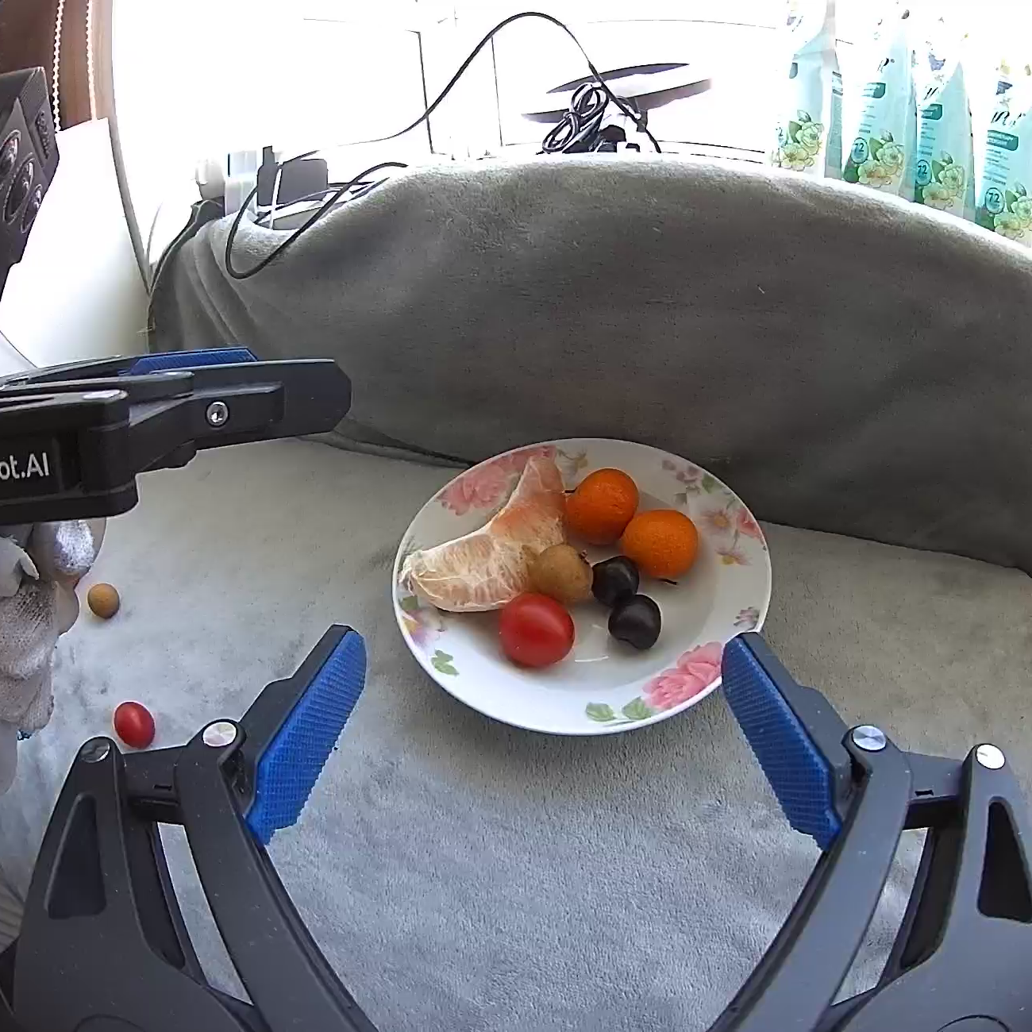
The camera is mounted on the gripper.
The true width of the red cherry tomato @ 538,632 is 32 millimetres.
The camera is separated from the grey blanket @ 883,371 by 187 millimetres.
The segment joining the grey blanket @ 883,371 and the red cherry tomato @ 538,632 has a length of 202 millimetres.
